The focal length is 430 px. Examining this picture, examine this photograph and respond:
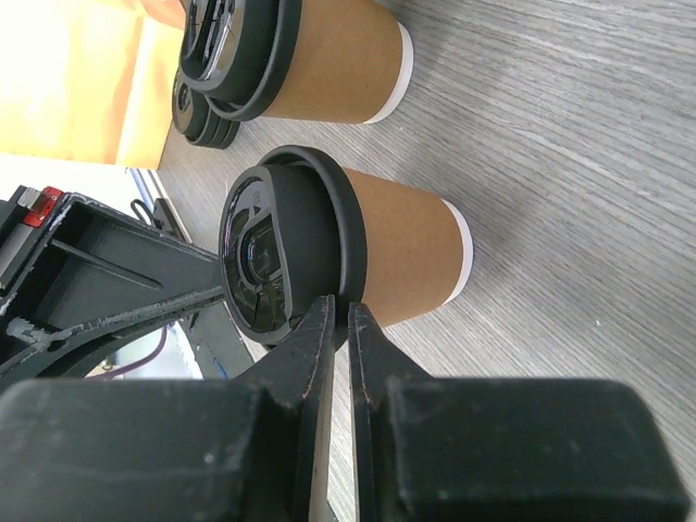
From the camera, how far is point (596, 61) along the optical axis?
16.8cm

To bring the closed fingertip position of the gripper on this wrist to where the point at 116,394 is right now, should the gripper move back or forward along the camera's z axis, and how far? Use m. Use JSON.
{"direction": "back", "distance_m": 0.116}

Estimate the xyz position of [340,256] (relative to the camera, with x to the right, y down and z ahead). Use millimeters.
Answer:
(-3, -1, 143)

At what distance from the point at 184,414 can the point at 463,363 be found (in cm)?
20.5

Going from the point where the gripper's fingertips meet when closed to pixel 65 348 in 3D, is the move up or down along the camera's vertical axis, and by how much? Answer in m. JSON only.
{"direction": "down", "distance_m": 0.020}

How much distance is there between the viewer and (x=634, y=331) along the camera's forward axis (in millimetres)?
160

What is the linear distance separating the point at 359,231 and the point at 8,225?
15.5cm

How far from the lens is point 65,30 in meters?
0.433

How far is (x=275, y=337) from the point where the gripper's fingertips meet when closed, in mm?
28

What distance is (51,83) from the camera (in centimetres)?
46.4

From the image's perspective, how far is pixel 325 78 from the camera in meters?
0.203

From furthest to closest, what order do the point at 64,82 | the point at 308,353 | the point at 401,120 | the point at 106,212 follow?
1. the point at 64,82
2. the point at 401,120
3. the point at 106,212
4. the point at 308,353

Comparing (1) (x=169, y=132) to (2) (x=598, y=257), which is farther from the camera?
(1) (x=169, y=132)

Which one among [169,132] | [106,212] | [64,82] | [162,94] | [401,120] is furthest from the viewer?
[169,132]

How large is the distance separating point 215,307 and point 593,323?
0.379 m

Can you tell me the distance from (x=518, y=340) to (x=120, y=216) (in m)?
0.195

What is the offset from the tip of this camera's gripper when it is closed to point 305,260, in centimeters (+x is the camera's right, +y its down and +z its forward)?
(-1.2, -1.8, -0.5)

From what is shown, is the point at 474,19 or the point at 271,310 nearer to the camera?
the point at 271,310

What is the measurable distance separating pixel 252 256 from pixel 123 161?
1.659 feet

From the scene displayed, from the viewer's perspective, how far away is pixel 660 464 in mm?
30

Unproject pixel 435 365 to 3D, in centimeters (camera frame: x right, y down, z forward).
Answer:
(4.7, 5.8, 23.3)

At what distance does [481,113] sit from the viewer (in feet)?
0.683

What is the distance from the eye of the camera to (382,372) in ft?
0.273

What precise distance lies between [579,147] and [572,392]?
16.9 cm

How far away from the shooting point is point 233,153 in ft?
1.385

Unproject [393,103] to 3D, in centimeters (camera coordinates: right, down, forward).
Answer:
(2.5, -9.1, 24.6)
